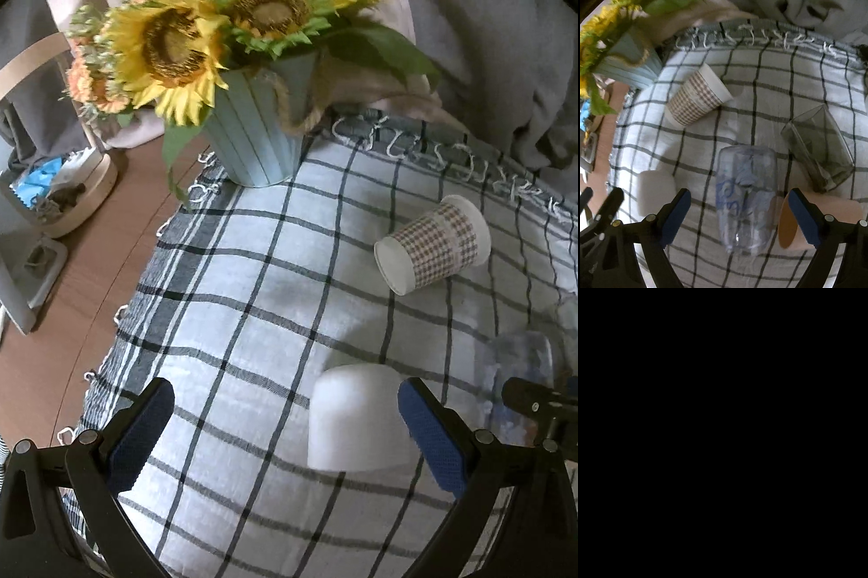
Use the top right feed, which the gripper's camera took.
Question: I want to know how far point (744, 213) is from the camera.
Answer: 11.4 centimetres

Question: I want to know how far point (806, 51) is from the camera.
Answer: 19.5 centimetres

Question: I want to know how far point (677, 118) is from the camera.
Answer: 18.7 centimetres

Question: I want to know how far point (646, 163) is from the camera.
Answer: 23.7 centimetres

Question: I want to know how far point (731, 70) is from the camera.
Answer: 23.1 centimetres

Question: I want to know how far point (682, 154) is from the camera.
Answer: 21.8 centimetres

